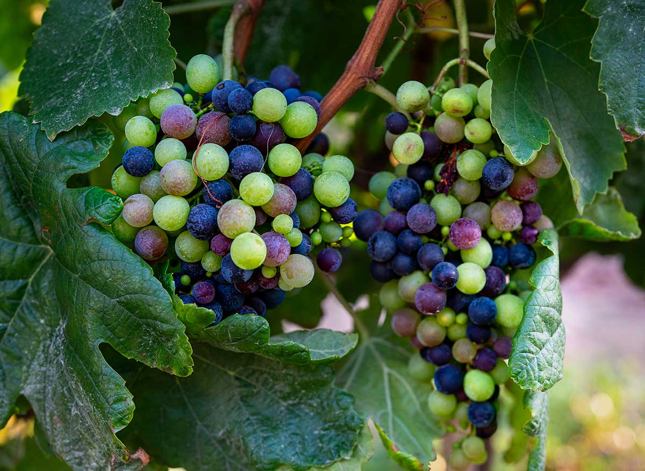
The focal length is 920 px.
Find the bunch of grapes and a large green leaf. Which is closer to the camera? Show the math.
Bunch of grapes: pixel (453, 248), depth ≈ 41.6 cm
Large green leaf: pixel (389, 390), depth ≈ 47.7 cm
Comparison: 41.6 < 47.7
Closer to the camera: bunch of grapes
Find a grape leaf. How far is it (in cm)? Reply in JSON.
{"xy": [540, 326], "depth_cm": 37.8}
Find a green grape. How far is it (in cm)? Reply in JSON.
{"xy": [202, 73], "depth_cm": 39.3}
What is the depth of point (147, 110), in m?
0.40
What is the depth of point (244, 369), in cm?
43.8
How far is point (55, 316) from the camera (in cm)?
41.5
